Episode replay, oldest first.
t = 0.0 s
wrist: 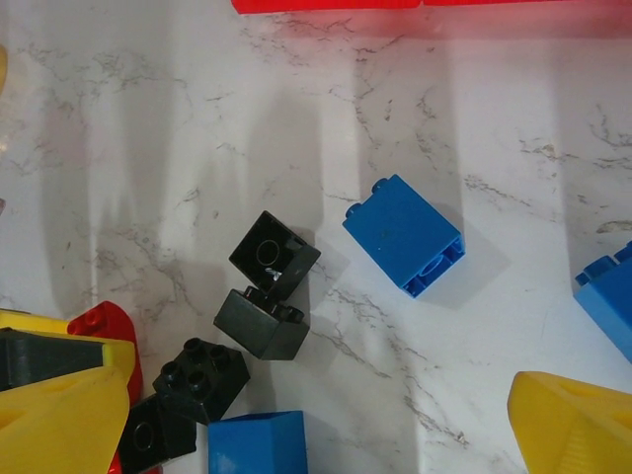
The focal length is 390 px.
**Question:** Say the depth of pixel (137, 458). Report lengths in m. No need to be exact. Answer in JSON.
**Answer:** {"answer_m": 0.19}

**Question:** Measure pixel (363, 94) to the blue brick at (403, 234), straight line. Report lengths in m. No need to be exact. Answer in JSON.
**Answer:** {"answer_m": 0.10}

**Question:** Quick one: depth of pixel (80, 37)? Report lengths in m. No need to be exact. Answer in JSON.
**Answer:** {"answer_m": 0.37}

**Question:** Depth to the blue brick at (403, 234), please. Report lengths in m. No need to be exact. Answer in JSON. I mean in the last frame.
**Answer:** {"answer_m": 0.16}

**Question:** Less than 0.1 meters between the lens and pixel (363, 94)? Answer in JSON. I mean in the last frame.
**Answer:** {"answer": false}

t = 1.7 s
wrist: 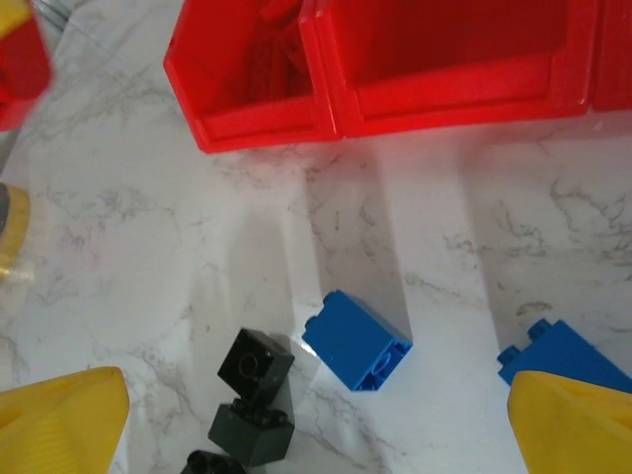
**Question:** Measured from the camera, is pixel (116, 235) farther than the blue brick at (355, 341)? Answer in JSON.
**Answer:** {"answer": true}

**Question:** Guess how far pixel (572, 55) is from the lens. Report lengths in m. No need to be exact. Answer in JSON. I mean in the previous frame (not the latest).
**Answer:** {"answer_m": 0.18}

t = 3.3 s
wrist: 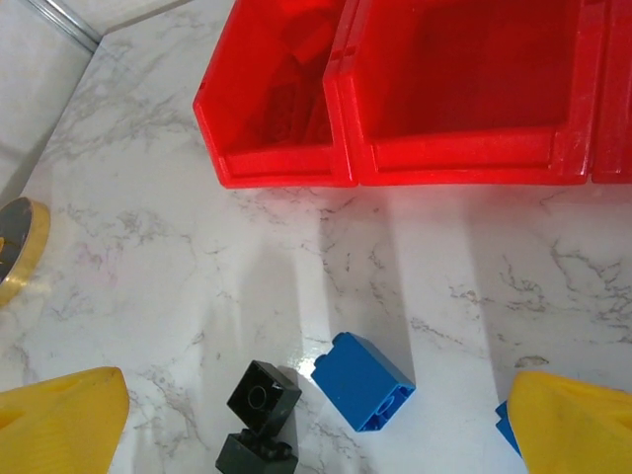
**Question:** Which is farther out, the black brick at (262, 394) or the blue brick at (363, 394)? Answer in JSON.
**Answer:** {"answer": "black brick"}

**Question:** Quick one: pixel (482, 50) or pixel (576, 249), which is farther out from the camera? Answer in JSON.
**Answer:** {"answer": "pixel (482, 50)"}

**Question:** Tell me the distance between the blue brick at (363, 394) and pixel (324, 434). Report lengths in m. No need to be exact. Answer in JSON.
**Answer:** {"answer_m": 0.05}

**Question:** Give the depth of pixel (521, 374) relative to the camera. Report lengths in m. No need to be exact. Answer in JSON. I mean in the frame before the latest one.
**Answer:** {"answer_m": 0.09}

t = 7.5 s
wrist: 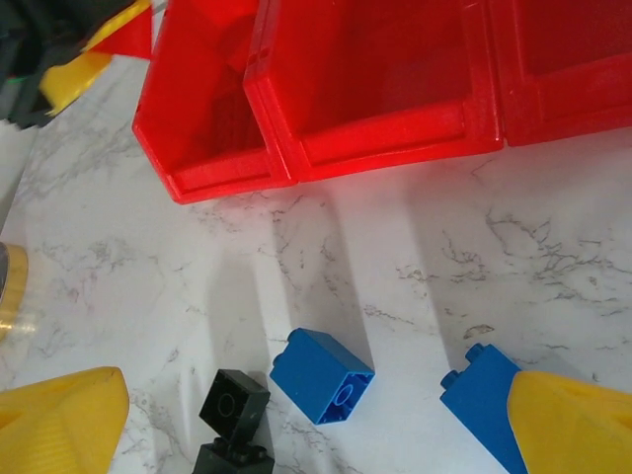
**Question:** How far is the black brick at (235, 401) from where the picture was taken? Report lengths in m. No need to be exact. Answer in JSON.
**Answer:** {"answer_m": 0.23}

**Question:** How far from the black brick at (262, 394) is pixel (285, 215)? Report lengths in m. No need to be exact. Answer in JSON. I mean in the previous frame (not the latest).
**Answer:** {"answer_m": 0.13}

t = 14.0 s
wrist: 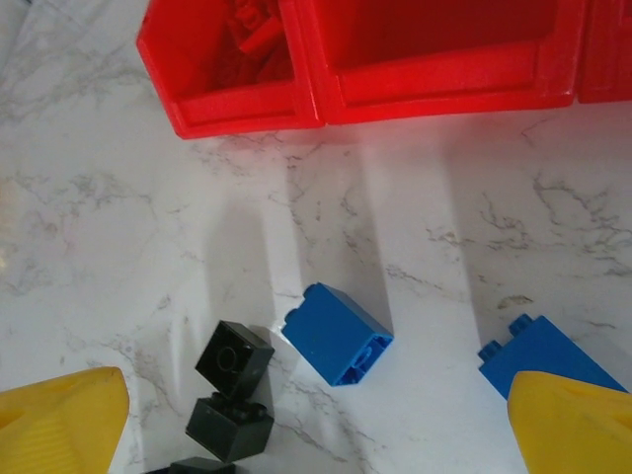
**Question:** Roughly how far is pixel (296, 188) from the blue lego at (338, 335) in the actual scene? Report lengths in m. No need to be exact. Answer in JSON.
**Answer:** {"answer_m": 0.11}

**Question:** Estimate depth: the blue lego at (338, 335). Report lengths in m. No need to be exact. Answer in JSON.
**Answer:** {"answer_m": 0.18}

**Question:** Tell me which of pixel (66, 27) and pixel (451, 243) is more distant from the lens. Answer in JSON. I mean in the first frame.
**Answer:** {"answer": "pixel (66, 27)"}

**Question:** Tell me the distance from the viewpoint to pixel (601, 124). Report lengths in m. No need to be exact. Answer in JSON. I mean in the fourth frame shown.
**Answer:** {"answer_m": 0.16}

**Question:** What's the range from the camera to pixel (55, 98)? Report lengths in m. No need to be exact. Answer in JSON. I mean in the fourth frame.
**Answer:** {"answer_m": 0.23}

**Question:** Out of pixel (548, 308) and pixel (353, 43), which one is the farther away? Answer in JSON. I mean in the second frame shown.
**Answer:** {"answer": "pixel (353, 43)"}

